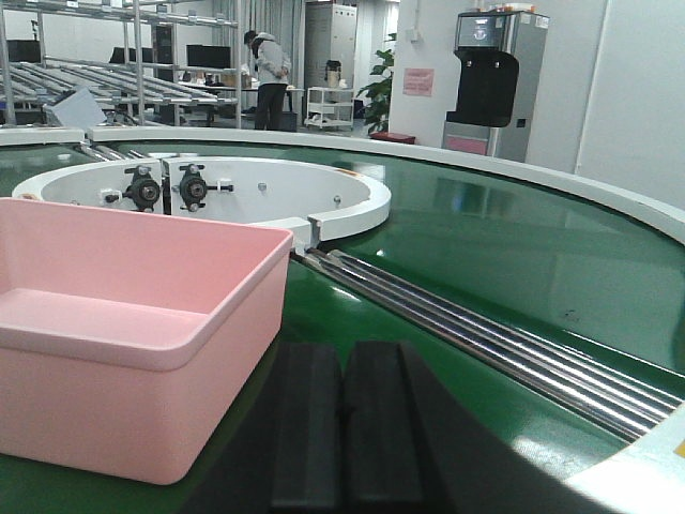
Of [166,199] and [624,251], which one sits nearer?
[624,251]

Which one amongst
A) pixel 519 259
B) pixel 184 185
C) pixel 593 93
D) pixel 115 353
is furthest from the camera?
pixel 593 93

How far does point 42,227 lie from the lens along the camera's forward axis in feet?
1.802

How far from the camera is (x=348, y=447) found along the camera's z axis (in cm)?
8.4

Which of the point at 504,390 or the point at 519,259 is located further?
the point at 519,259

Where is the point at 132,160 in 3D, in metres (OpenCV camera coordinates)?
(-0.427, -0.162, 1.093)

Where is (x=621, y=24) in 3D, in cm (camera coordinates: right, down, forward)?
(156.1, -119.6, 296.7)

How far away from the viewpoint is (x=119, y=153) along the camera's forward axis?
1.360 m

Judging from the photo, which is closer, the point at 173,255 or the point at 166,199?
the point at 173,255

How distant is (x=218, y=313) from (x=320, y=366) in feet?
0.803

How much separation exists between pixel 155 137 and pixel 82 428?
1377 millimetres

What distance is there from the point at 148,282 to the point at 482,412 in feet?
1.132

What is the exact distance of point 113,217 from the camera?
53.5cm

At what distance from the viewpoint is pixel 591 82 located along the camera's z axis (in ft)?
10.222

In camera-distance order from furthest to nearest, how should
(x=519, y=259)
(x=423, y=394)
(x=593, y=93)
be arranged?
(x=593, y=93) > (x=519, y=259) > (x=423, y=394)

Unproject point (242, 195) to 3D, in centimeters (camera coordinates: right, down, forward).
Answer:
(-22.3, -9.9, 120.4)

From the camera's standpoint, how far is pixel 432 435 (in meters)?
0.083

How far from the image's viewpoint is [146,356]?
29.5 cm

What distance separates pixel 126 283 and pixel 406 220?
1.727 ft

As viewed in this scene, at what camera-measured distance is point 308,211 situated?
118.5 cm

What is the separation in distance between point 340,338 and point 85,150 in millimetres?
1110

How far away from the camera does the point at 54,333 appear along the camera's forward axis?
0.305m

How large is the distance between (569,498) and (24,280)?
24.26 inches
